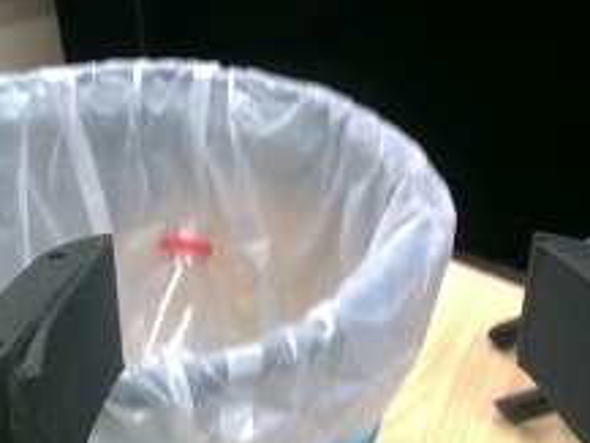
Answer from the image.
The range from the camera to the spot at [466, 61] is 117cm.
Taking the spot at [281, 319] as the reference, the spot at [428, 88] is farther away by 90cm.
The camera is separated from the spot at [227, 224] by 34cm.
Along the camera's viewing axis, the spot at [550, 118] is 111cm out.
